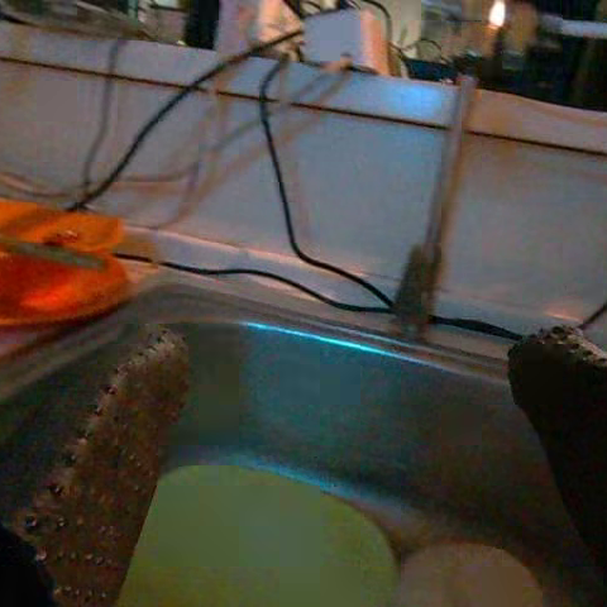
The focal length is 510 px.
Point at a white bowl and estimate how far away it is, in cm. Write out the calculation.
Location: (472, 581)
Edges: (401, 574), (533, 574)
Apparent span = 533 - 401 = 132 px
Physical span ≈ 10.2 cm
Distance = focal length · physical span / apparent span = 510 · 10.2 / 132 = 39.4 cm
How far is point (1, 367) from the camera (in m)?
0.332
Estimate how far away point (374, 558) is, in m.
0.420
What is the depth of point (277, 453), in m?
0.488
